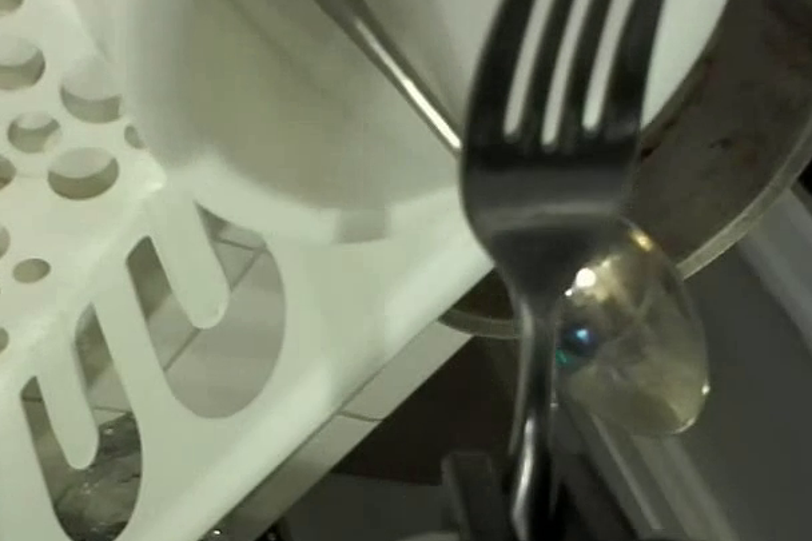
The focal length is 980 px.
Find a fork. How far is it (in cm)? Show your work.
Position in the image: (546, 185)
Endpoints: (465, 210), (624, 237)
Size in the image = √((624 - 465)² + (237 - 210)²) = 161 px
True size ≈ 2.5 cm
Depth = focal length × true size / size in the image = 980 × 2.5 / 161 = 15.2 cm
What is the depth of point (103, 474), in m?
0.368
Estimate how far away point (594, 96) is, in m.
0.139
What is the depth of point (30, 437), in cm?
38.0
